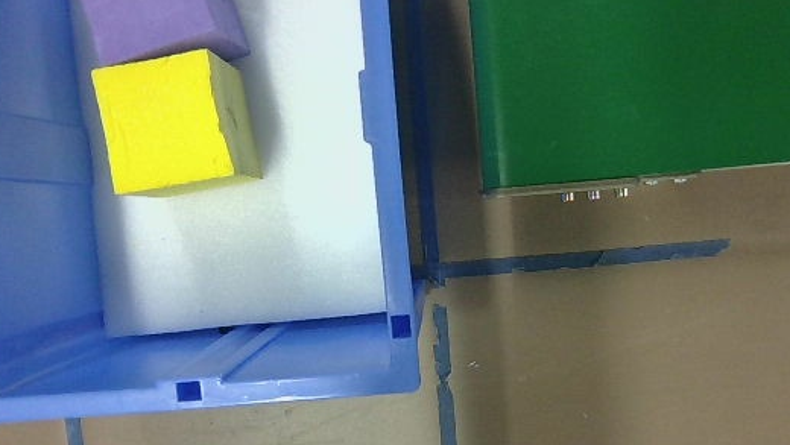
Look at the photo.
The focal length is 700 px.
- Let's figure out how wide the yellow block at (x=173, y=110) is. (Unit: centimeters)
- 7.5 centimeters
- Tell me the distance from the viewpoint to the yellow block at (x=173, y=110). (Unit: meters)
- 0.342 meters
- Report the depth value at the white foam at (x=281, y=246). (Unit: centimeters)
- 40.7 centimeters
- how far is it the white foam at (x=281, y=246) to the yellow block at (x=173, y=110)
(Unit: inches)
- 3.9 inches
